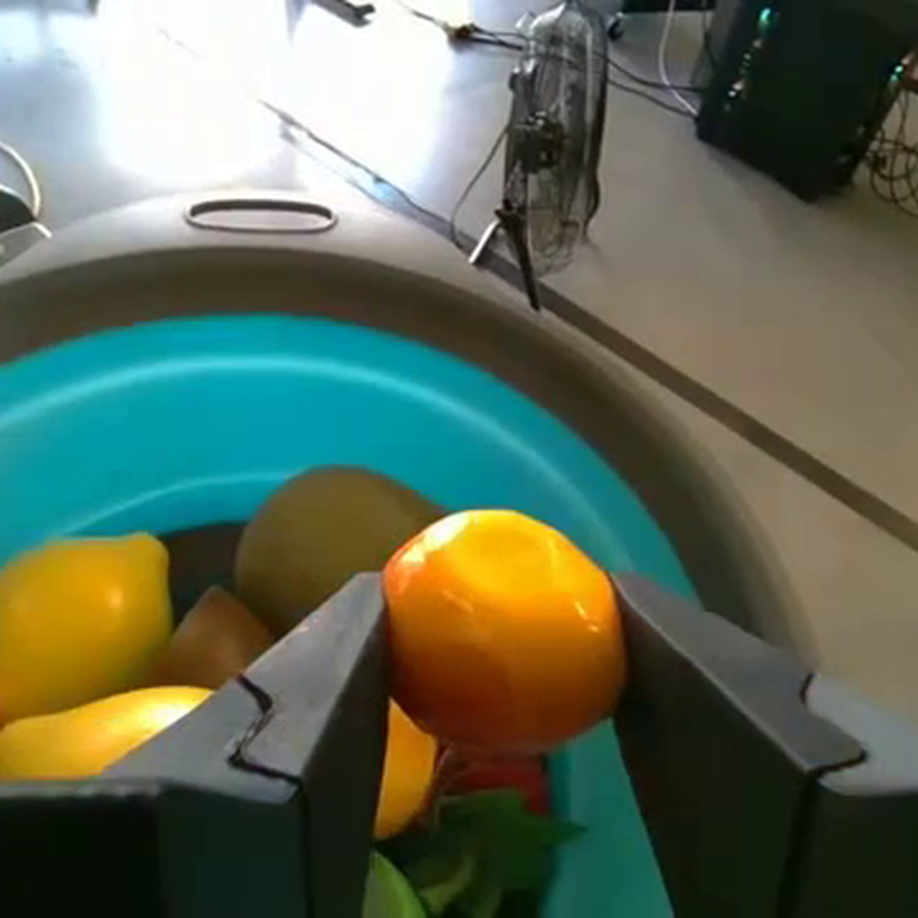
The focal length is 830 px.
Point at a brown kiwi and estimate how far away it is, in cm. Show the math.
Pixel: (337, 521)
Endpoints: (246, 600), (388, 477)
Size in pixels = sqrt((388 - 246)**2 + (600 - 477)**2) = 188 px
Actual size ~ 4.2 cm
Distance from the camera = focal length * actual size / size in pixels = 830 * 4.2 / 188 = 18.5 cm
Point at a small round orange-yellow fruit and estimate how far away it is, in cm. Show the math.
Pixel: (501, 600)
Endpoints: (504, 511), (504, 750)
Size in pixels = 750 - 511 = 239 px
Actual size ~ 2.7 cm
Distance from the camera = focal length * actual size / size in pixels = 830 * 2.7 / 239 = 9.4 cm
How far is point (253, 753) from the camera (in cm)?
6.0
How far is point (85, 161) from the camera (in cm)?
202.8
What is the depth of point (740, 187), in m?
2.336
